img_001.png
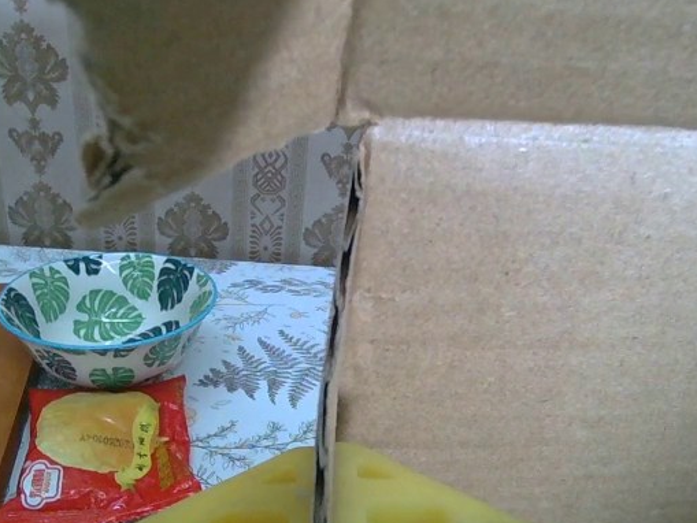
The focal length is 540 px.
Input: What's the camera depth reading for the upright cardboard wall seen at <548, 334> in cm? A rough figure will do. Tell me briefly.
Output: Roughly 9 centimeters from the viewpoint.
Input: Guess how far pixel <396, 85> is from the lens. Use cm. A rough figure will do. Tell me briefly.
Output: Depth: 7 centimeters.
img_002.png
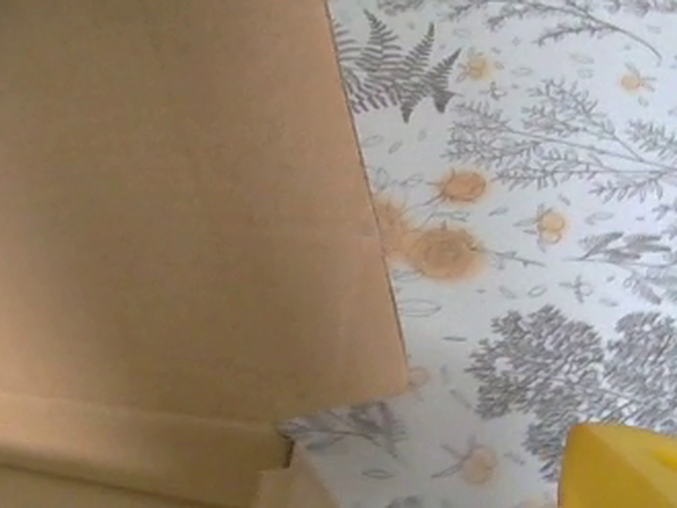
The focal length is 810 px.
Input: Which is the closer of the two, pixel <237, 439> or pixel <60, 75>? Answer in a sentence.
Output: It's pixel <60, 75>.
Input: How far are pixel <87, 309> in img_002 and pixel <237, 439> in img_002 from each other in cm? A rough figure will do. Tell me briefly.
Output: About 6 centimeters apart.
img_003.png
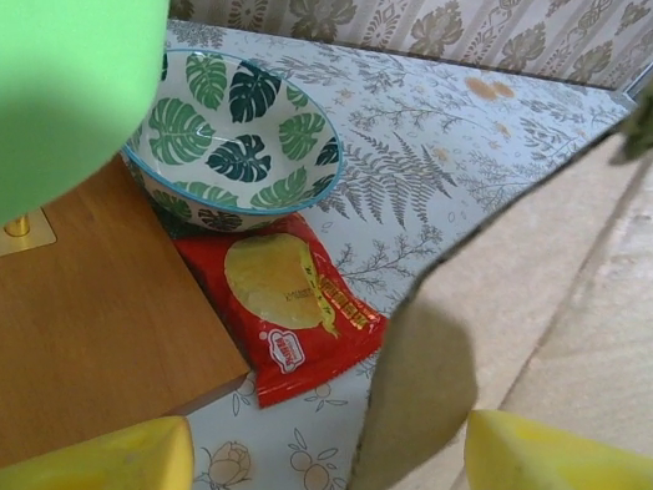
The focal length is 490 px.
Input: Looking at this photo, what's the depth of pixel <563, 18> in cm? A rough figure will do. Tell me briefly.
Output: Looks like 58 centimeters.
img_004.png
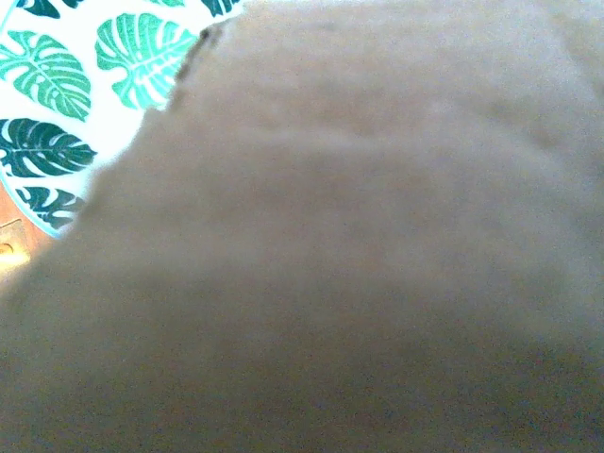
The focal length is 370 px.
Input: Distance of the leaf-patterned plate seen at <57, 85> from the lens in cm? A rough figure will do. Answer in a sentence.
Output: That's 15 centimeters.
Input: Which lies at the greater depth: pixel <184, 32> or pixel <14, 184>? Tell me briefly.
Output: Probably pixel <184, 32>.
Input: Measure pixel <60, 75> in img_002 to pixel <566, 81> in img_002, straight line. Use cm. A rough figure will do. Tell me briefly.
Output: About 31 centimeters, straight-line.
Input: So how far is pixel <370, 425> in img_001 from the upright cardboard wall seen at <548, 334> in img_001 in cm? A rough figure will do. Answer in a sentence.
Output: I'd say 3 centimeters.
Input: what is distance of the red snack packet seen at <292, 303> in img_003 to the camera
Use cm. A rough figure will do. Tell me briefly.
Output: 24 centimeters, roughly.
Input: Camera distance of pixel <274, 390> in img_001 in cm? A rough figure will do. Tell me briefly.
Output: Somewhere near 33 centimeters.
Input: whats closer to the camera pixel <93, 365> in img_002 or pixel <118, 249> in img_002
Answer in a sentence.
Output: The nearer one is pixel <118, 249> in img_002.
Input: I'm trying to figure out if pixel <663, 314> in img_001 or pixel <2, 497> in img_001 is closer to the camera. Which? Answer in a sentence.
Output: Pixel <663, 314> in img_001 is the nearer one.
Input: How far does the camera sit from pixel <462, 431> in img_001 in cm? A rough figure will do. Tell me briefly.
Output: Estimated at 10 centimeters.
